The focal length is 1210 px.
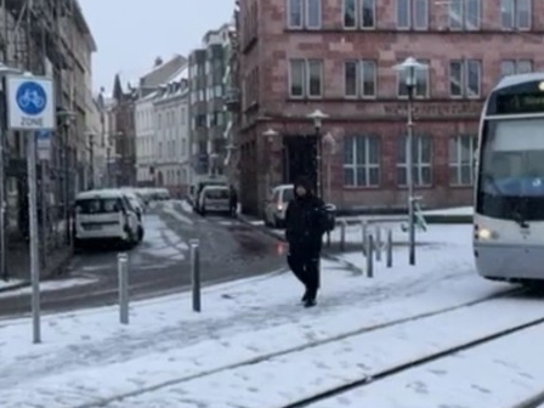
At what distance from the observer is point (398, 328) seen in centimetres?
1394

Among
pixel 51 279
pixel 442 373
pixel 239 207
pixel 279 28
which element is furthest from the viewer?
pixel 239 207

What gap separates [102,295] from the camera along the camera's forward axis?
799 inches

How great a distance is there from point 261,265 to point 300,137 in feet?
100

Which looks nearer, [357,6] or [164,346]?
[164,346]

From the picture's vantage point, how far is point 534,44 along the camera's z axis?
192ft

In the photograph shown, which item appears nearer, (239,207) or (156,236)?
(156,236)

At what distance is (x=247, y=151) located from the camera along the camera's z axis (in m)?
66.5

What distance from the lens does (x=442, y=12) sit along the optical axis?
190 ft

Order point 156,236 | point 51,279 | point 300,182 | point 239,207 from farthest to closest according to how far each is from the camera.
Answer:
point 239,207, point 156,236, point 51,279, point 300,182

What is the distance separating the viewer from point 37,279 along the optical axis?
13724 millimetres

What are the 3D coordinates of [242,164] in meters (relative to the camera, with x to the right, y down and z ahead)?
(-1.70, -2.26, 69.23)

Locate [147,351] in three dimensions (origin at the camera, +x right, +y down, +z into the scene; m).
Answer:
(-1.30, 1.54, 12.62)

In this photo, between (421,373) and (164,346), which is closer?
(421,373)

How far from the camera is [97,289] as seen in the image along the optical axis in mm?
21632

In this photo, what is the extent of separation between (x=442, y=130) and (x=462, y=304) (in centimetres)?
4198

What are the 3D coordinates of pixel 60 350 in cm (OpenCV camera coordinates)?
(-226, 156, 1294)

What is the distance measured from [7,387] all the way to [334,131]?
1859 inches

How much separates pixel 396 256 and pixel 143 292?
27.9 feet

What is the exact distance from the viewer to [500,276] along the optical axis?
56.7 feet

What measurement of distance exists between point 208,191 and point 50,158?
2938 cm

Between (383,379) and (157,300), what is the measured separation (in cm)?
878

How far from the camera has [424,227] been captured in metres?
37.0
